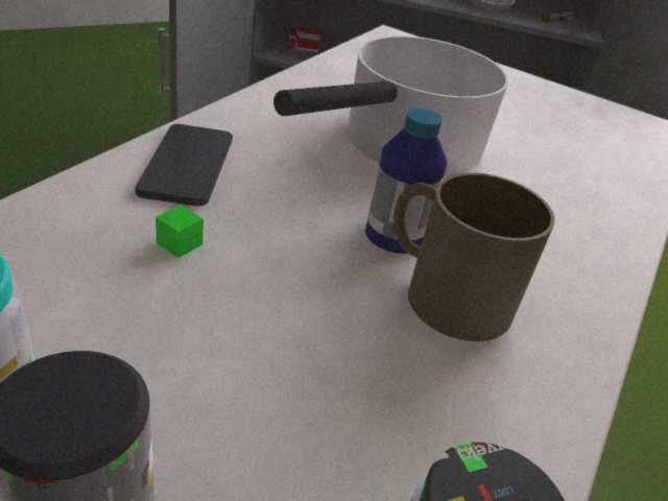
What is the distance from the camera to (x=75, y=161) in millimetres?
1764

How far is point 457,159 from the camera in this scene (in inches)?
27.67

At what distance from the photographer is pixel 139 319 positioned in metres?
0.474

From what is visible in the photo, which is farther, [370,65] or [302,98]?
[370,65]

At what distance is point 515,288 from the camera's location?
0.480 m

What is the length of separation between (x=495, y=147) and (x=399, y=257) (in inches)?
11.06

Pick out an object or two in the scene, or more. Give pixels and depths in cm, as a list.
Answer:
- block [180,231]: 52.1 cm
- phone [185,165]: 63.7 cm
- pot [396,99]: 66.3 cm
- mug [470,262]: 46.4 cm

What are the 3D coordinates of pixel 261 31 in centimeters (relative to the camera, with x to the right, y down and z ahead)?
(-17.1, -51.6, 150.9)

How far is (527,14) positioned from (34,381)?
1.381 metres

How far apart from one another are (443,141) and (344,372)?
31.8cm

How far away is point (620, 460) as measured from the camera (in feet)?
3.994

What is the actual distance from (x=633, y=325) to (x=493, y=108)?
0.885 feet

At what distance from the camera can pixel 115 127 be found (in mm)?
1939

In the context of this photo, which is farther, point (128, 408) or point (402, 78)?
point (402, 78)

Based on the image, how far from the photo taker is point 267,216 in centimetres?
60.2

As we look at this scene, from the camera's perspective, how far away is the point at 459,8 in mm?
1357

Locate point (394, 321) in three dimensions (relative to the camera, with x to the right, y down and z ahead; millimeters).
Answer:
(48, 57, 512)

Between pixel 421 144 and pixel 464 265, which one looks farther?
pixel 421 144
